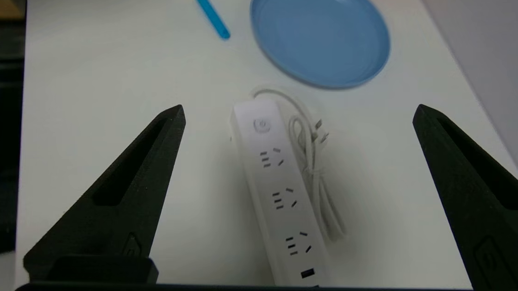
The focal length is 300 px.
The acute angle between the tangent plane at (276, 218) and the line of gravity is 88°.
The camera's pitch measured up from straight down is 24°.
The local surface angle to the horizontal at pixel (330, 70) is 5°.
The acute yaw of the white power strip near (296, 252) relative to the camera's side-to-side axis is 74°.
